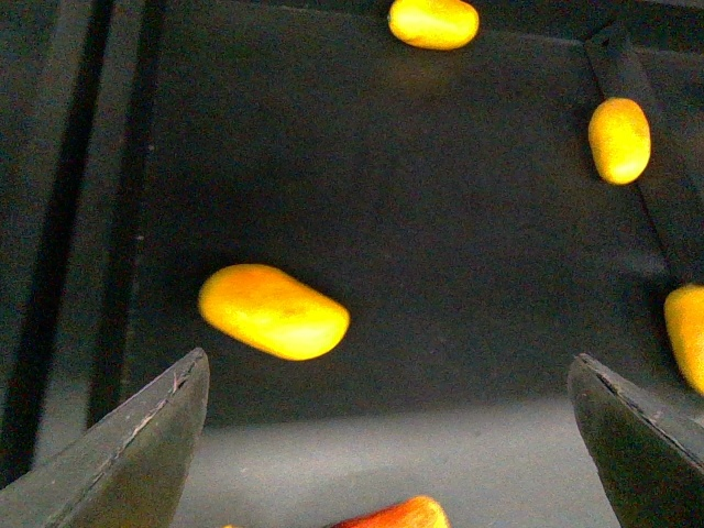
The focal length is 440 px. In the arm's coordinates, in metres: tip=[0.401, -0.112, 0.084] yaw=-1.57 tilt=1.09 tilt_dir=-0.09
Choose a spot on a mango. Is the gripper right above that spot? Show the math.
Mango: pixel (273, 310)
Spot straight below the gripper: (292, 487)
Offset right in the image ≈ -0.029 m
Offset up in the image ≈ 0.114 m
Image right, in the arm's axes = (cos(yaw), sin(yaw)) = (cos(-1.57), sin(-1.57)) = (0.001, -1.000)
Image up, in the arm's axes = (-sin(yaw), cos(yaw)) = (1.000, 0.001)
Move = offset right * image right + offset up * image up = -0.029 * (0.001, -1.000) + 0.114 * (1.000, 0.001) = (0.114, 0.029) m
Goal = tip + move = (0.401, -0.112) + (0.114, 0.029) = (0.515, -0.083) m
Length of the move = sqrt(0.114^2 + 0.029^2) = 0.118 m
Lined up (within 0.02 m)? 0.118 >= 0.02, so no
